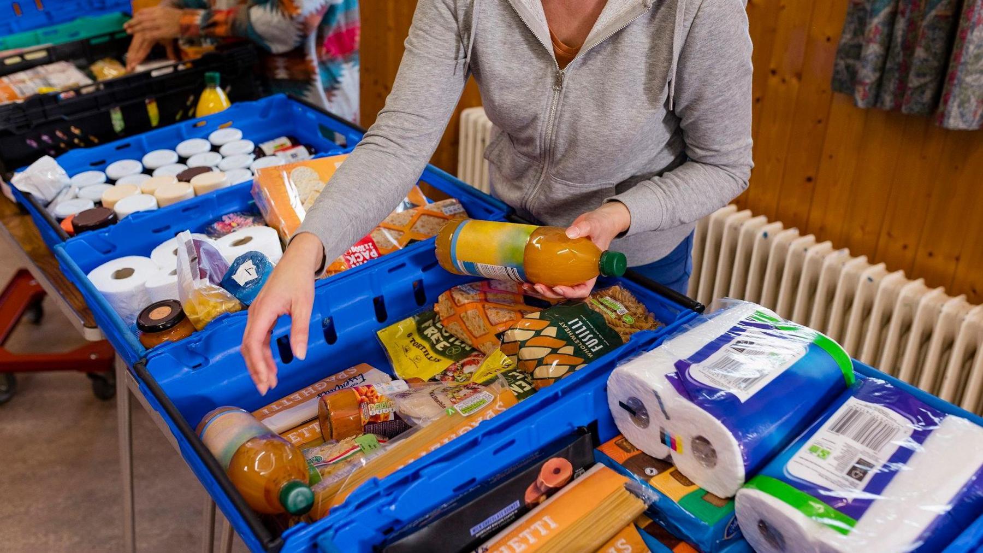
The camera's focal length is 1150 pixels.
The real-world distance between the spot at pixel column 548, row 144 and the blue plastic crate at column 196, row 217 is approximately 2 ft.
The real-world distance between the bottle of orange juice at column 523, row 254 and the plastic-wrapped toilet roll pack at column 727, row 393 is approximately 1 ft.
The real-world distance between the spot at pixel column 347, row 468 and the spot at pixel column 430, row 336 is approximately 1 ft.
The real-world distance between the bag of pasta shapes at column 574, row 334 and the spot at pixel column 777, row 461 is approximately 1 ft.
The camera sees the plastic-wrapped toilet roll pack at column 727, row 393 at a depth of 4 ft.
